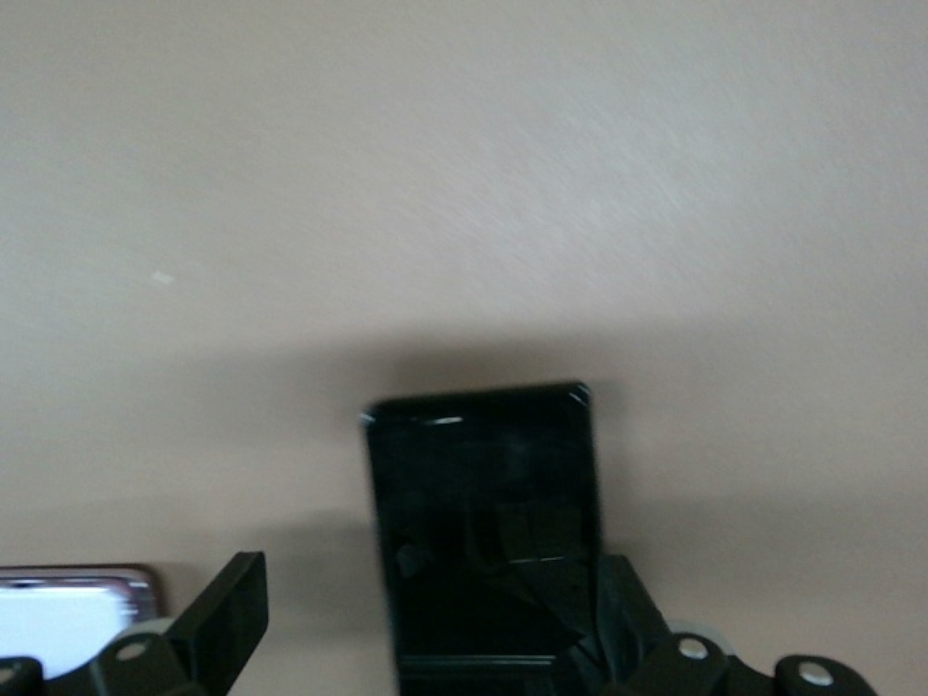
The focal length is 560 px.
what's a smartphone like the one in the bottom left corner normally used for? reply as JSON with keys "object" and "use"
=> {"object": "smartphone", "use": "calling, messaging and running apps"}
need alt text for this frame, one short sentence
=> A glossy black rectangular device and part of a lit-up phone on a plain beige surface, with dark gripper fingers in front.
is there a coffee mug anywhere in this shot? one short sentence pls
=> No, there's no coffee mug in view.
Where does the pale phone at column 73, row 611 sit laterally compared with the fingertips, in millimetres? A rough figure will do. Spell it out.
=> Left: one hundred twenty-one millimetres.
